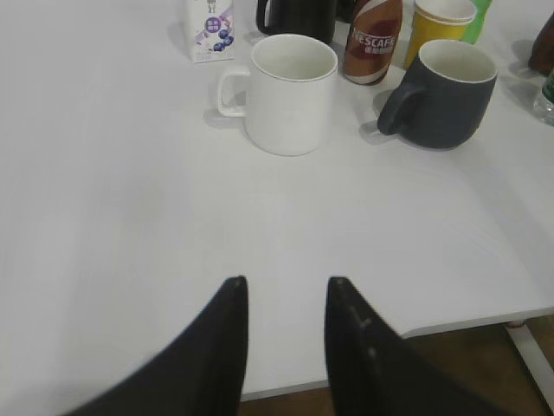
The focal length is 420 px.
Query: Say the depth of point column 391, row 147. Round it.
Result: 44 centimeters.
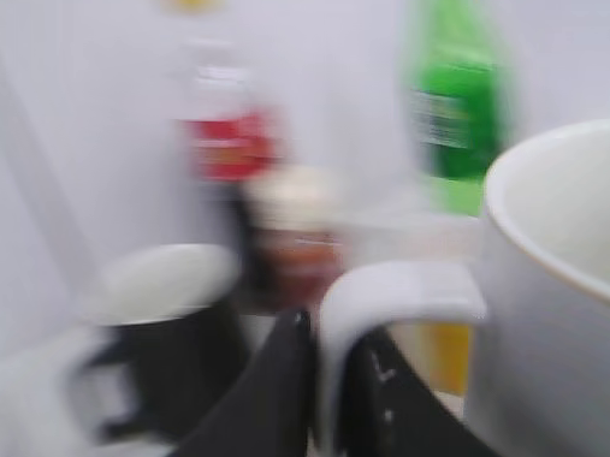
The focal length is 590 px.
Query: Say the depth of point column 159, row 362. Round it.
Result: 33 centimeters.
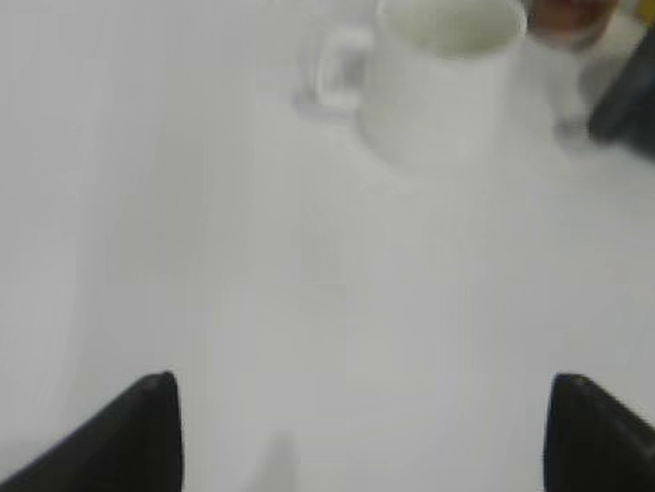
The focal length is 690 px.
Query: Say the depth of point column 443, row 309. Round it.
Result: 35 centimeters.
